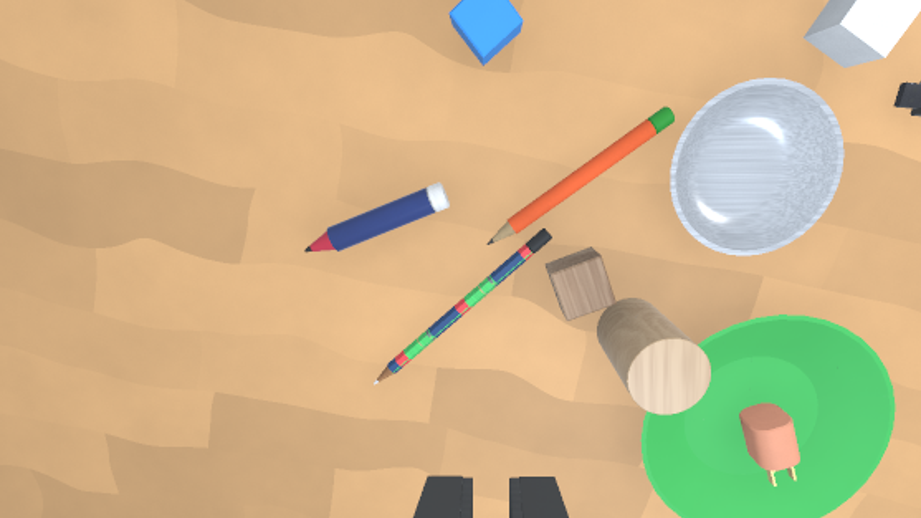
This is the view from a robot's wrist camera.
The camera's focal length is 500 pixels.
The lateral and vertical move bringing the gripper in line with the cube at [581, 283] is 0.050 m to the right and 0.024 m up.
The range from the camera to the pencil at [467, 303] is 0.300 m.
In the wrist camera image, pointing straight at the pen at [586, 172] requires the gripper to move up.
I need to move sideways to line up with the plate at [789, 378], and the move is 0.191 m to the right.
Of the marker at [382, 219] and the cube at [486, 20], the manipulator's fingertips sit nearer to the marker.
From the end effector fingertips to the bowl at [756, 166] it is 0.251 m.
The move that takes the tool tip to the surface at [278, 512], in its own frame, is 0.151 m to the left, 0.151 m down and 0.188 m forward.
